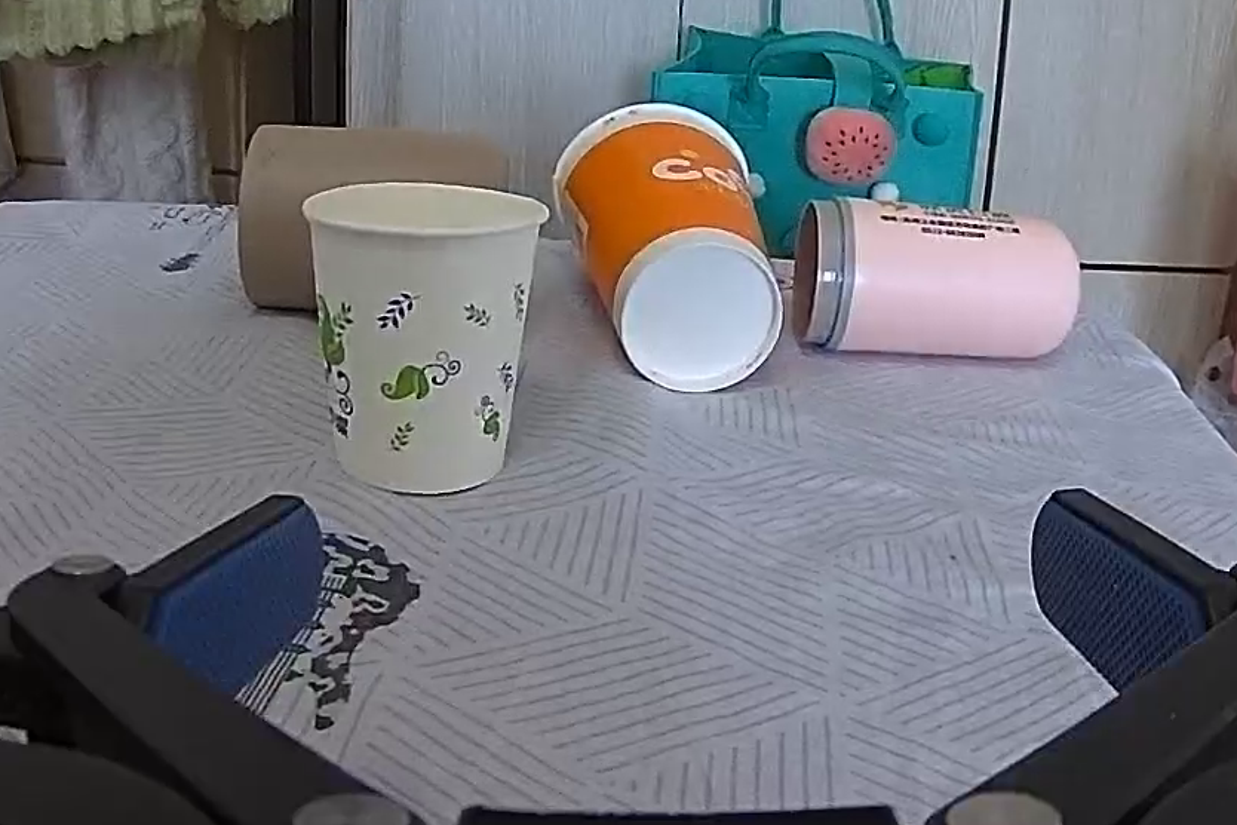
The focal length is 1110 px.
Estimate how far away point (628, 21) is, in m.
1.12
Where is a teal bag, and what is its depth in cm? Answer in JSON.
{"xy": [828, 113], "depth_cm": 93.1}
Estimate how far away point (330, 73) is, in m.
1.24
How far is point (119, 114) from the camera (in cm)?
108.0
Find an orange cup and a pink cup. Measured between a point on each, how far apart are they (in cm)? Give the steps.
Orange cup: pixel (656, 180), depth ≈ 42.6 cm
Pink cup: pixel (878, 273), depth ≈ 41.6 cm
Offset across the image ≈ 9.2 cm
Depth offset = 42.6 - 41.6 = 1.0 cm
Distance = √(offset across the image² + depth offset²) = √(9.2² + 1.0²) = 9.3 cm
